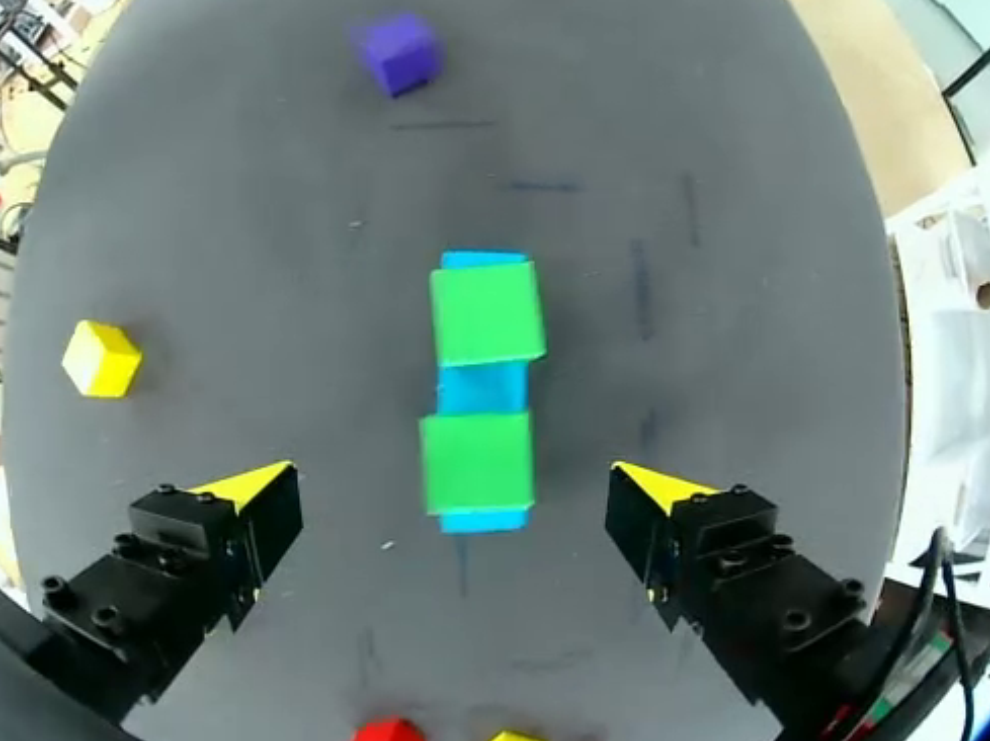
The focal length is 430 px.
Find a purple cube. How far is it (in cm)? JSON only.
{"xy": [399, 45], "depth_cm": 18.1}
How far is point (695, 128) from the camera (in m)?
0.197
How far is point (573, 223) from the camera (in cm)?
19.0
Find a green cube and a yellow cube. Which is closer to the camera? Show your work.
Green cube: pixel (476, 454), depth ≈ 12.1 cm
Yellow cube: pixel (102, 363), depth ≈ 15.6 cm
Depths: 12.1 < 15.6
Closer to the camera: green cube
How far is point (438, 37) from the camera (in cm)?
21.5
